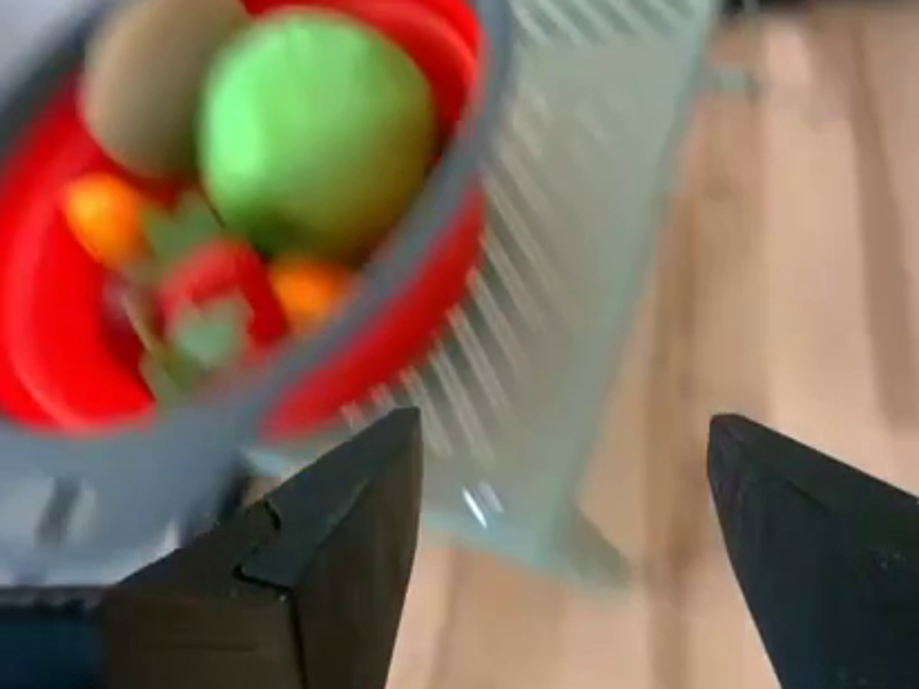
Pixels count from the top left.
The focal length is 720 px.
Does the green fruit at (320,105) measure wider than 130 millimetres across? Write 1 for yes and 0 for no.

0

the green fruit at (320,105) or the small orange fruit at (105,206) nearer to camera

the green fruit

How far do you reckon the green fruit at (320,105) is from the small orange fruit at (105,206)? A rough figure will do. Spell it out.

ninety-two millimetres

the depth at the brown kiwi at (155,43)? A rough figure will do. Spell it out.

two hundred thirty-five millimetres

